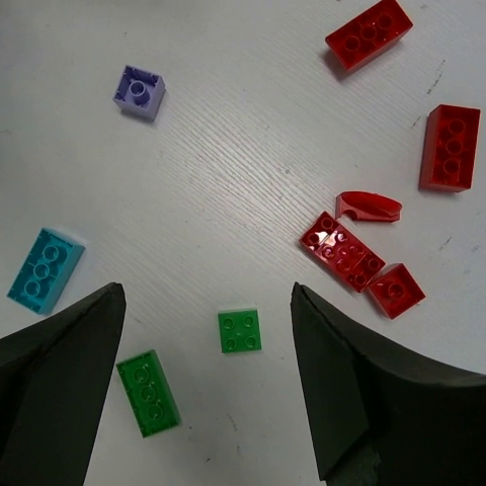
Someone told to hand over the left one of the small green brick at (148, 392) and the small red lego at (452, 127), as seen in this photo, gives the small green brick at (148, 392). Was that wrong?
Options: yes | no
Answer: no
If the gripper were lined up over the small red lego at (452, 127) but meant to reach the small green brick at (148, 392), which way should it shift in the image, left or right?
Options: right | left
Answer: left
